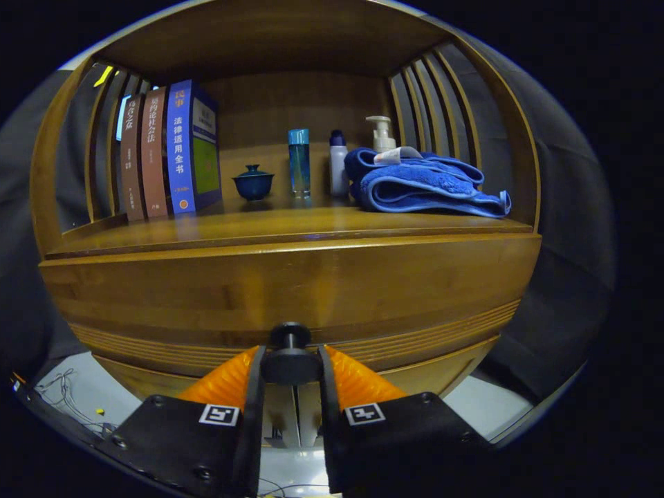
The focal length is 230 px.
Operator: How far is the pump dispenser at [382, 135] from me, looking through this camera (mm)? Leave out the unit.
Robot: 374
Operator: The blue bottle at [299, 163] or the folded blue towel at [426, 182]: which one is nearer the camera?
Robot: folded blue towel
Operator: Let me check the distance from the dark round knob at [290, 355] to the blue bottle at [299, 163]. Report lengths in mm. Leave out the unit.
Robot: 347
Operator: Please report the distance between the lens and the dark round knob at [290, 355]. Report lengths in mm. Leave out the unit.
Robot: 101
